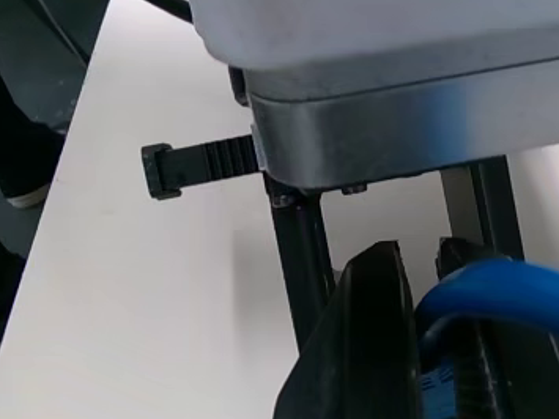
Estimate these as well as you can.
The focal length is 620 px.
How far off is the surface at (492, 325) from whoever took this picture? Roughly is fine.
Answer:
7 centimetres
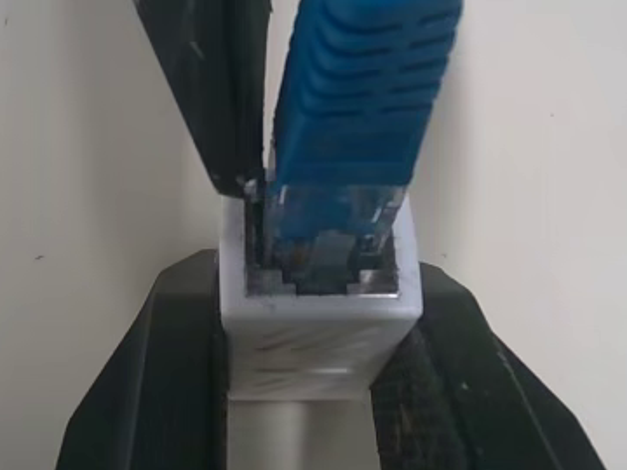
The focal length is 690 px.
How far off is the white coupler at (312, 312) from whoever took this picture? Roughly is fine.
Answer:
7 centimetres
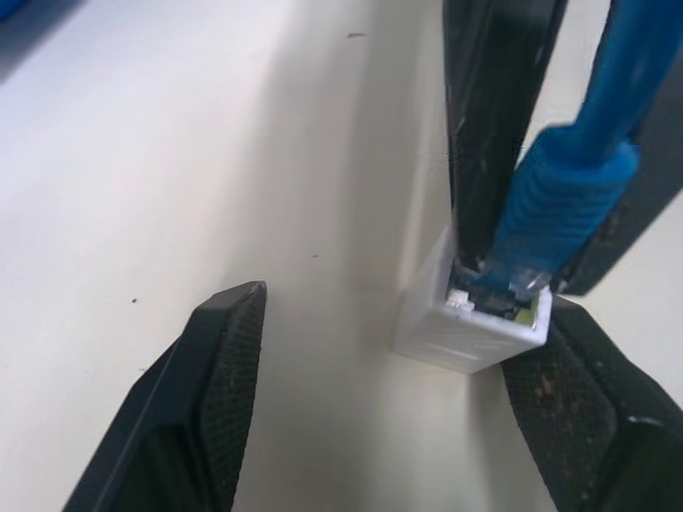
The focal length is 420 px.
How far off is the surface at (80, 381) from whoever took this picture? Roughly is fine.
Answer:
10 centimetres
